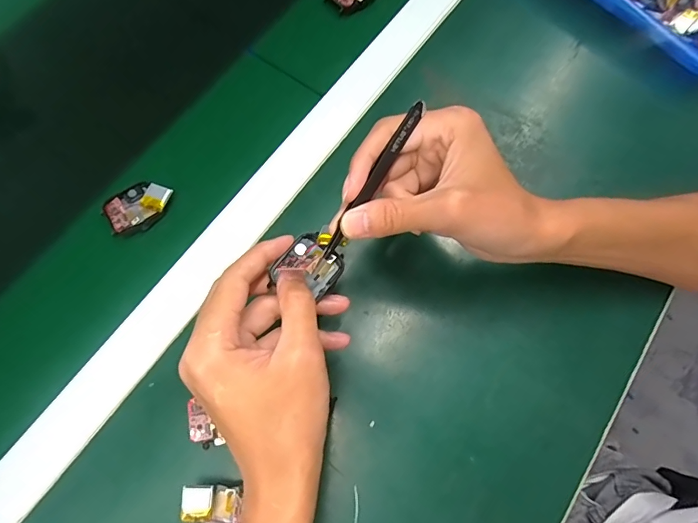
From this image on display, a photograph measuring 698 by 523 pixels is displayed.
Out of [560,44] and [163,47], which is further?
[163,47]

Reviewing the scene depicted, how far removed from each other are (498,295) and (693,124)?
0.856ft

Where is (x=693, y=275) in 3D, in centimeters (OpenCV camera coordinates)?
(25.3, 1.0, 31.7)

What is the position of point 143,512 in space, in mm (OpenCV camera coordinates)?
(-140, 172, 294)

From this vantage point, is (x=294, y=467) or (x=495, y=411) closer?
(x=294, y=467)

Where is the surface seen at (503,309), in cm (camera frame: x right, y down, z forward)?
(12.2, 3.8, 34.2)

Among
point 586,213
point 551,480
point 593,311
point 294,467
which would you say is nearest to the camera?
point 294,467

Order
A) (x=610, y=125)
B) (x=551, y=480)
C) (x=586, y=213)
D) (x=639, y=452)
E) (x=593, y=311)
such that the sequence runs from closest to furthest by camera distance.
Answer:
(x=586, y=213), (x=551, y=480), (x=593, y=311), (x=610, y=125), (x=639, y=452)

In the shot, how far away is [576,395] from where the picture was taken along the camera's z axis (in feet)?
1.063

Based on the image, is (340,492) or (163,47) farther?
(163,47)

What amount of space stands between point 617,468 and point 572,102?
1.304ft

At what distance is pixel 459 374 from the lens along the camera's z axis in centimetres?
32.8

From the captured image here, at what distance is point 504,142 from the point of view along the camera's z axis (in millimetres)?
386

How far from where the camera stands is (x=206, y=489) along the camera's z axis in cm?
28.4

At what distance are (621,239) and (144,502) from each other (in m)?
0.366

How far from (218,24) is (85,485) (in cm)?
103.8

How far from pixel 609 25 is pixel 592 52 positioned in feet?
0.102

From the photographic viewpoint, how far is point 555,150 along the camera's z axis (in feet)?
1.276

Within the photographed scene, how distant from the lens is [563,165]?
38.5cm

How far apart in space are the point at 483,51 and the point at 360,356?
321 mm

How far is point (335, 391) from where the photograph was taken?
0.319 metres

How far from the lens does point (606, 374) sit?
331mm

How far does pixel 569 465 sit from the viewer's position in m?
0.309
